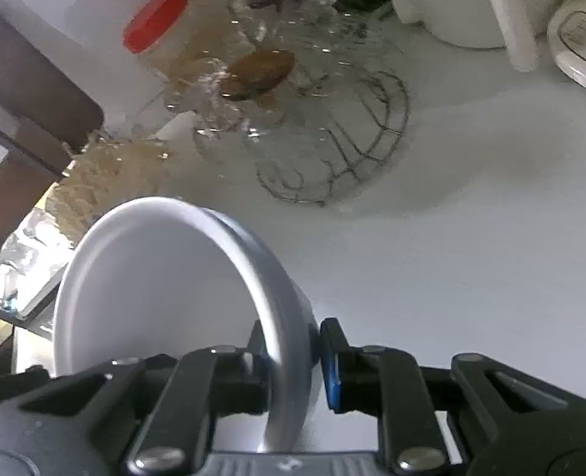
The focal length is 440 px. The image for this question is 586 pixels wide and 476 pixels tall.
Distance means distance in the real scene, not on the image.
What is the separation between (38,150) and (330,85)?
0.375 m

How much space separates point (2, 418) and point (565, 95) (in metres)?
0.391

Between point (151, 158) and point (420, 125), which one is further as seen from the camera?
point (151, 158)

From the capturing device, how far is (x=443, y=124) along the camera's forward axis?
1.176ft

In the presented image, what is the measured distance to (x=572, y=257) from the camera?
0.251 metres

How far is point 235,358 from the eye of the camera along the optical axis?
9.6 centimetres

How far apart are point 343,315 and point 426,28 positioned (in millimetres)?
315

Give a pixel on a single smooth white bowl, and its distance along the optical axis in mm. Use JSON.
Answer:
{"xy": [165, 285], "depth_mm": 172}

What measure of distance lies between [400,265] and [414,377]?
0.247 m

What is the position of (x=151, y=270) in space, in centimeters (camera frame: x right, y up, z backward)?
(-5.6, -1.3, -16.9)

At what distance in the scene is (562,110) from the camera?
0.297m

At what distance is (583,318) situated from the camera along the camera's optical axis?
230 millimetres

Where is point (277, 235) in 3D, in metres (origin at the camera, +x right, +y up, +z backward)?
(-0.014, 0.002, -0.406)

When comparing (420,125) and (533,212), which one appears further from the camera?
(420,125)

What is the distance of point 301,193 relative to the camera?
0.413 m

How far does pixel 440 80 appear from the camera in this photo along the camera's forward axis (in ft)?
1.248

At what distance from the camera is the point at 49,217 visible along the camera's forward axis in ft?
1.880

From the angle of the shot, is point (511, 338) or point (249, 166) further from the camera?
point (249, 166)

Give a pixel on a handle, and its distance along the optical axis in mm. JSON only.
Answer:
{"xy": [510, 8], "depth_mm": 262}
